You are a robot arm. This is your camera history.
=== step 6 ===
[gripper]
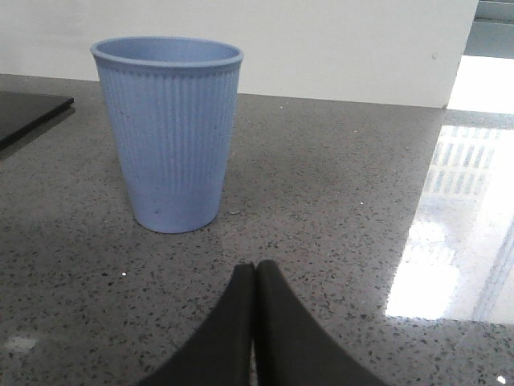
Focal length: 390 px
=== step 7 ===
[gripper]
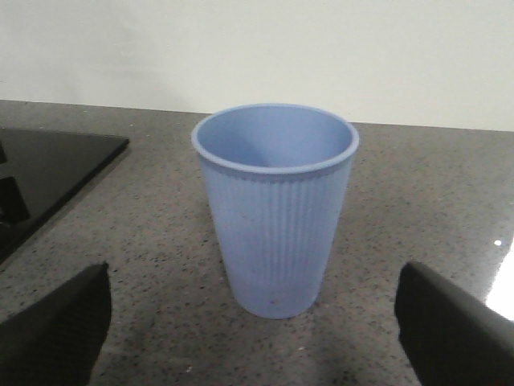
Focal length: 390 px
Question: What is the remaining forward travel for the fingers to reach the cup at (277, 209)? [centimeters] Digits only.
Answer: 5.7

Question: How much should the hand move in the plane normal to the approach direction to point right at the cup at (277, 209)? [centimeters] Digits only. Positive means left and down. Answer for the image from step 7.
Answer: (-0.8, -0.1)

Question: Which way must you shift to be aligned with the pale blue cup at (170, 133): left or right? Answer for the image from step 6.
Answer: left

